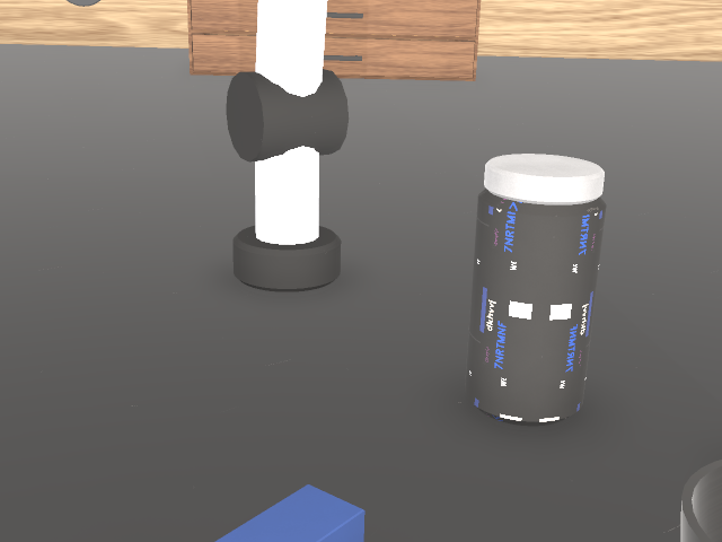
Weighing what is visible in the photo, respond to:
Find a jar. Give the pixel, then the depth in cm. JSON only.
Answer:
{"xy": [534, 287], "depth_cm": 49.4}

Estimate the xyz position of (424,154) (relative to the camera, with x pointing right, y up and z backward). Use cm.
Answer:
(8.9, 16.2, -127.6)

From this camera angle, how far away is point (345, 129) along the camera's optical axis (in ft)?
2.368

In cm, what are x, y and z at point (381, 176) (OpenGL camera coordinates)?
(2.6, 11.6, -113.4)

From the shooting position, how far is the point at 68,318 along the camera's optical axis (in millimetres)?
666

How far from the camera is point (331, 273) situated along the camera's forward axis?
0.744 metres

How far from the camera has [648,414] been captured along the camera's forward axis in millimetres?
543

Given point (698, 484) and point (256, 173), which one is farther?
point (256, 173)

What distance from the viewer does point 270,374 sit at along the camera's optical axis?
1.920 ft

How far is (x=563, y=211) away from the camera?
482 mm

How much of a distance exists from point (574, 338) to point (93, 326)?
13.42 inches

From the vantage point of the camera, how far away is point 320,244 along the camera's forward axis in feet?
2.417

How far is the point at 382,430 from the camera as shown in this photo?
51.8 centimetres

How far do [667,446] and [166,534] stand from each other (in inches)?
10.85

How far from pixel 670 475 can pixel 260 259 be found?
36.4 cm

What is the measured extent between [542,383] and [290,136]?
11.55 inches
